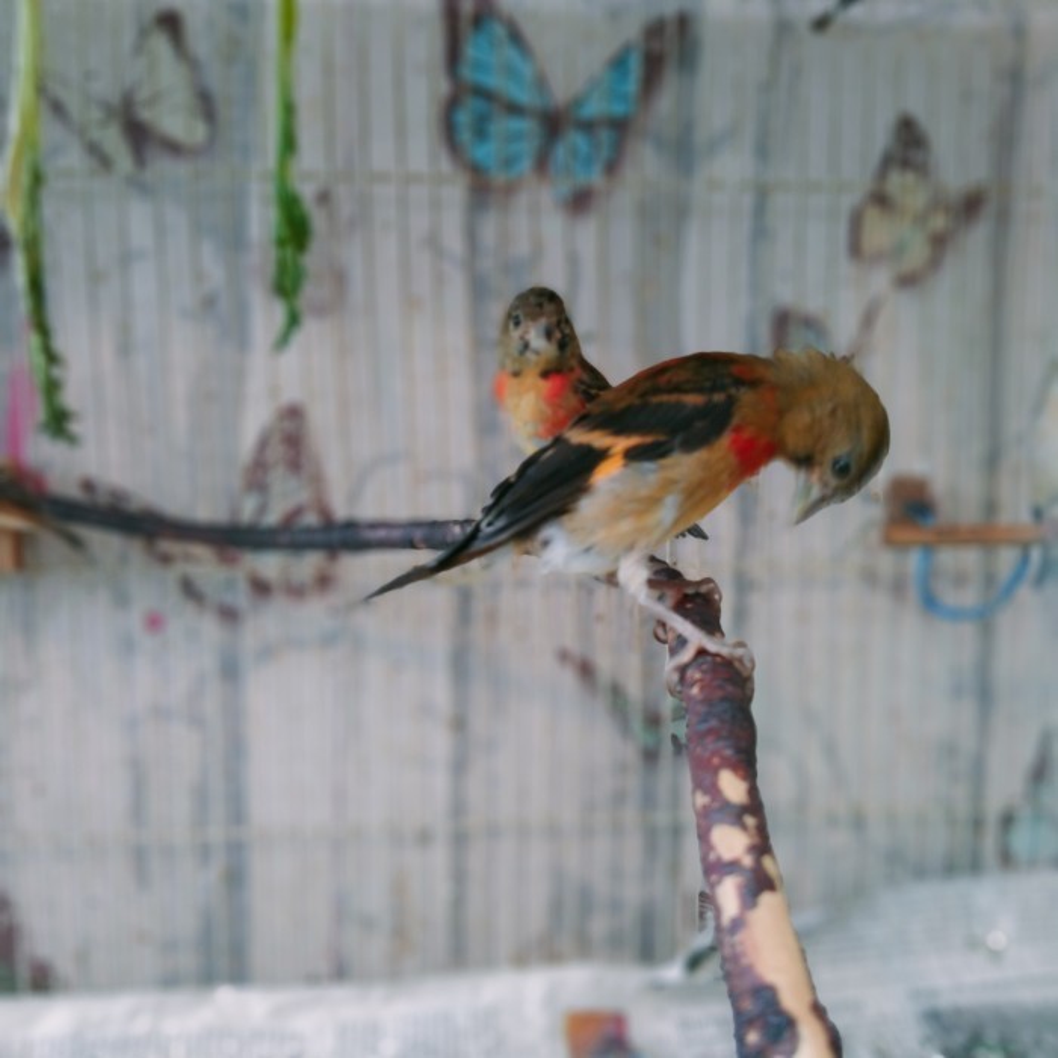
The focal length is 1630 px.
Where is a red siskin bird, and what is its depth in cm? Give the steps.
Pixel: (677, 467)
Endpoints: (374, 594), (872, 390)
Span in the image = sqrt((872 - 374)**2 + (594 - 390)**2) = 538 px
Actual span ~ 9.8 cm
Distance from the camera = focal length * actual span / span in the image = 1630 * 9.8 / 538 = 29.7 cm
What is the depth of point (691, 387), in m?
0.30
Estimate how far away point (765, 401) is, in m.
0.29
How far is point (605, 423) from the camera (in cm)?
29.9
